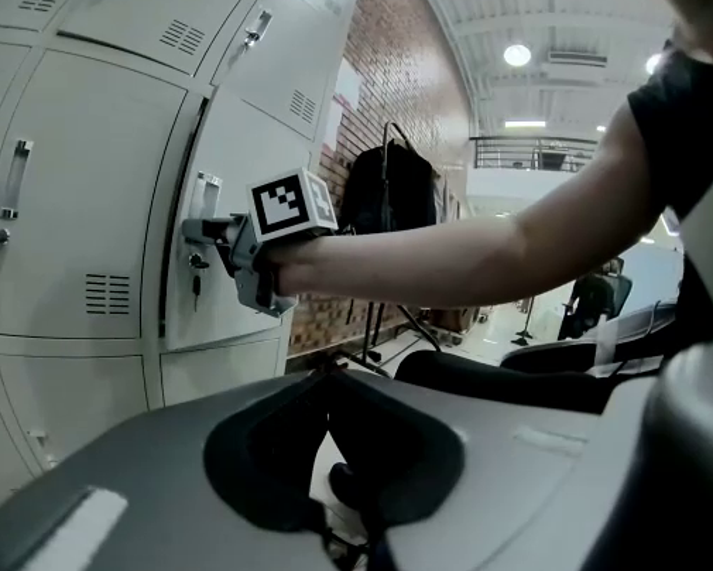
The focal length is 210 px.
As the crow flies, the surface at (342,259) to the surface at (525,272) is 17.3 centimeters.
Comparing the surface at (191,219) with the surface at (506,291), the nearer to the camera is the surface at (506,291).
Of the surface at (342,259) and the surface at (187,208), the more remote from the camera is the surface at (187,208).
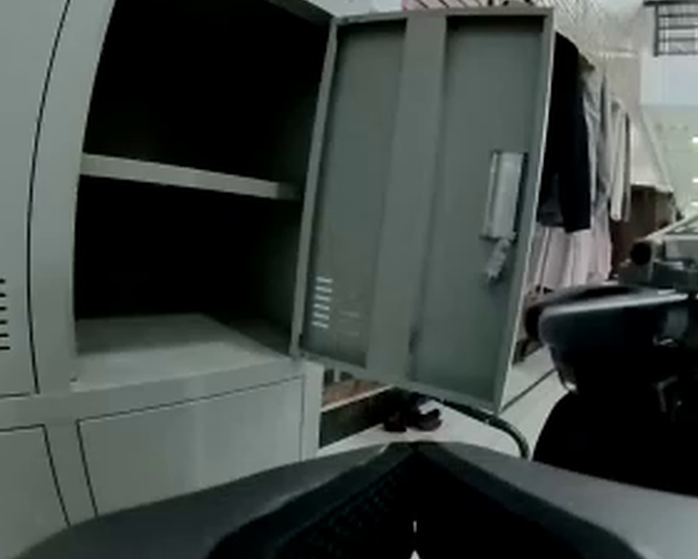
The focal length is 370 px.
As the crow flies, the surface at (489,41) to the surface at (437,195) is 17.8 centimeters.
